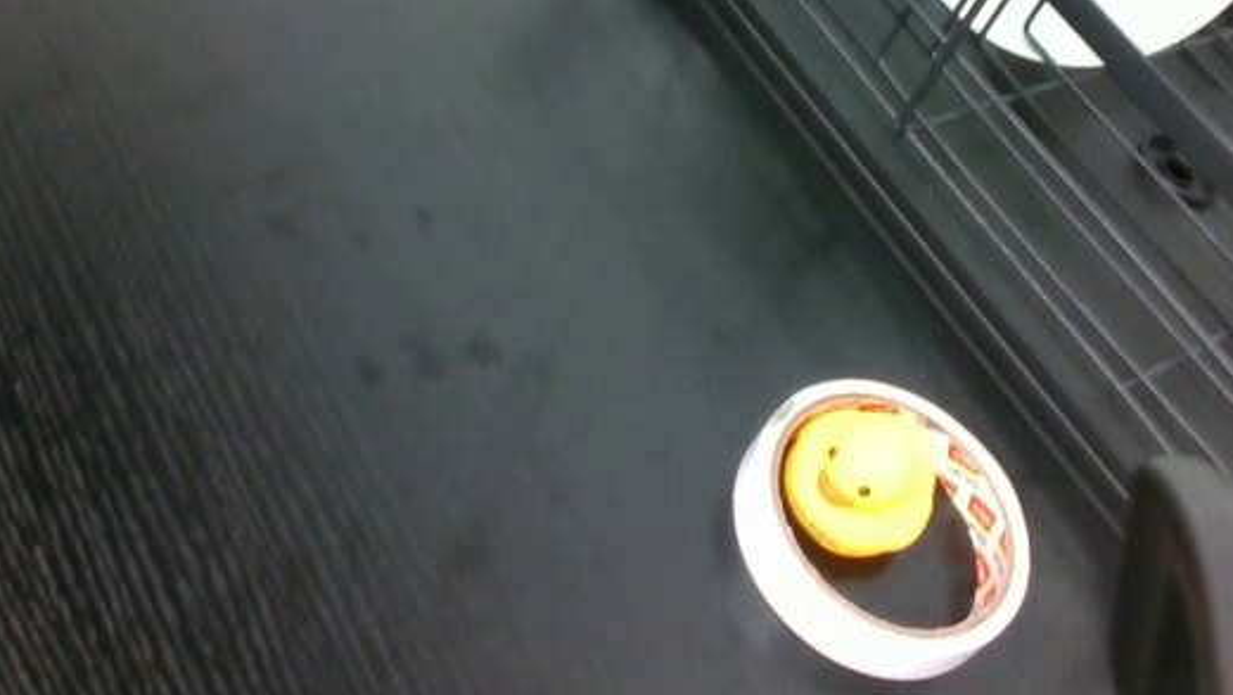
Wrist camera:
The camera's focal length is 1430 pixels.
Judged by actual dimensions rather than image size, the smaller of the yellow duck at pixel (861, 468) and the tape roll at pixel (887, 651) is the yellow duck.
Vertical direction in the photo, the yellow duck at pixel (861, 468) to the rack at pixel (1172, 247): up.
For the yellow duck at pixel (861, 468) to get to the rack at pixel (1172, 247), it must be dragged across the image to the right.
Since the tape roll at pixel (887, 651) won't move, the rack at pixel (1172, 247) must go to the left in the image to meet it.
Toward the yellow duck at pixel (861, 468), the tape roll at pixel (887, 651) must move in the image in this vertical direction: up.
